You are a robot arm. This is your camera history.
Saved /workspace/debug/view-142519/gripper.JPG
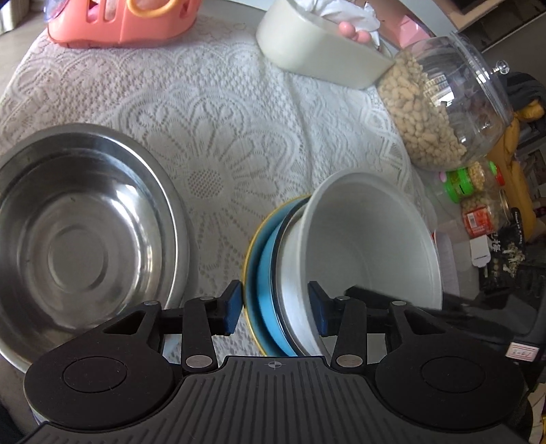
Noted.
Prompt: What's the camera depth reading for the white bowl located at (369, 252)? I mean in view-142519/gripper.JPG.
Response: Maybe 0.201 m.

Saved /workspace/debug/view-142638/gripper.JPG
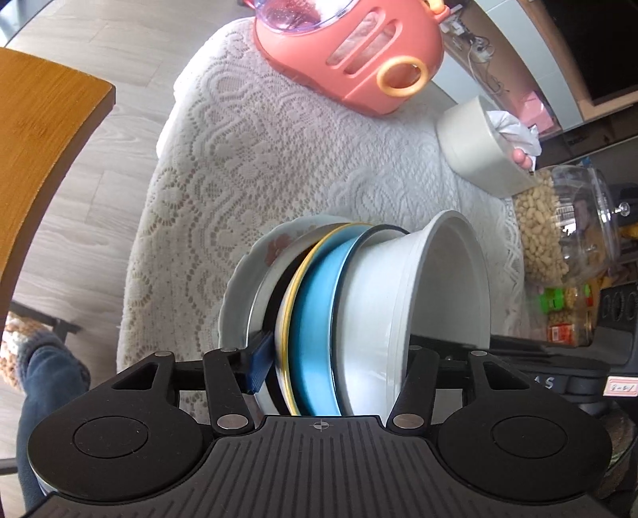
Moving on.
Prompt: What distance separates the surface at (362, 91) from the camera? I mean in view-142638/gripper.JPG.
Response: I'd say 0.294 m.

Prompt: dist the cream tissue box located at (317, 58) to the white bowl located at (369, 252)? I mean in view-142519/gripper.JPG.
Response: Around 0.302 m.

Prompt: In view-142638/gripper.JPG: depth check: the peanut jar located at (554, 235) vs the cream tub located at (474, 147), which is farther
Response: The peanut jar is further.

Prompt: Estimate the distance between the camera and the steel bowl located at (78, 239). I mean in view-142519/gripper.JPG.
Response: Approximately 0.163 m.

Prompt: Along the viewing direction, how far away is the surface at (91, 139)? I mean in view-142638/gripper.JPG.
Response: Close to 0.490 m.

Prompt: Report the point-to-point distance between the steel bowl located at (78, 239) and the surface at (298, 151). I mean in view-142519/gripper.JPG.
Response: Approximately 0.257 m.

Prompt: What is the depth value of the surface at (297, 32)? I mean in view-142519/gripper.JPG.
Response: It's roughly 0.276 m from the lens.

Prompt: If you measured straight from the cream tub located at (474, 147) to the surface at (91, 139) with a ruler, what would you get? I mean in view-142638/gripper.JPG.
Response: The distance is about 0.772 m.

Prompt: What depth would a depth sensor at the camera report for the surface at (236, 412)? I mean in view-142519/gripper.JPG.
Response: Estimated at 0.044 m.

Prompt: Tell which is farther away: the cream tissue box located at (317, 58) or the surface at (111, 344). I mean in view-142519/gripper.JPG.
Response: The cream tissue box located at (317, 58).

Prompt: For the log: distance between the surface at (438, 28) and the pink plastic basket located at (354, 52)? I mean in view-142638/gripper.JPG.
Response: Straight line: 0.114 m.

